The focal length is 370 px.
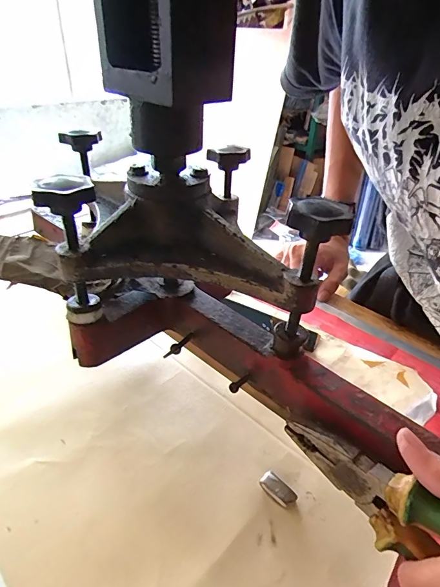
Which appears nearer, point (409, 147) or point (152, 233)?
point (409, 147)

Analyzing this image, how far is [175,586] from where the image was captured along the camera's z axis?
22.3 centimetres

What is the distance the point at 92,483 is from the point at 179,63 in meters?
0.287

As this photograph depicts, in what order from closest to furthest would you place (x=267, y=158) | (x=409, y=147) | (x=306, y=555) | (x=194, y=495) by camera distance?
(x=409, y=147) < (x=306, y=555) < (x=194, y=495) < (x=267, y=158)

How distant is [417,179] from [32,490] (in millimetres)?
335

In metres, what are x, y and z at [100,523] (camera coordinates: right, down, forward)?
(-0.082, 0.158, 0.252)

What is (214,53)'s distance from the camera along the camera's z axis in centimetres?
21.2

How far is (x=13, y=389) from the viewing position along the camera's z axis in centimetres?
32.9

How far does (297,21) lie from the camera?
0.328 metres

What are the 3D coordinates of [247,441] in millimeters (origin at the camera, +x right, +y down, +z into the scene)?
(22, 121, 301)

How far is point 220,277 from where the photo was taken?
9.48 inches

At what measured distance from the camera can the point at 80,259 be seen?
231 mm

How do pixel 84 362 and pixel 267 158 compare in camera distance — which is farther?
pixel 267 158

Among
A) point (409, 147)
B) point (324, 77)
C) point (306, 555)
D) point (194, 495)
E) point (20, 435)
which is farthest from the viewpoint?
point (324, 77)

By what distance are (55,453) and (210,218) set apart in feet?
0.723

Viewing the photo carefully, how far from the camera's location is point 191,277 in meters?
0.247

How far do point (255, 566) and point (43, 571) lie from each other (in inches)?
5.19

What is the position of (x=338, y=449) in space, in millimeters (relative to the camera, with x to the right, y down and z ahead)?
(67, 88, 207)

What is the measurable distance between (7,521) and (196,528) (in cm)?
12.8

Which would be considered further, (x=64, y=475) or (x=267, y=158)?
(x=267, y=158)

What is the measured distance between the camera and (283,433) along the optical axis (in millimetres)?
305

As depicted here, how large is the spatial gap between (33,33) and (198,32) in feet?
0.310

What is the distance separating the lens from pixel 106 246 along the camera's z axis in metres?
0.245
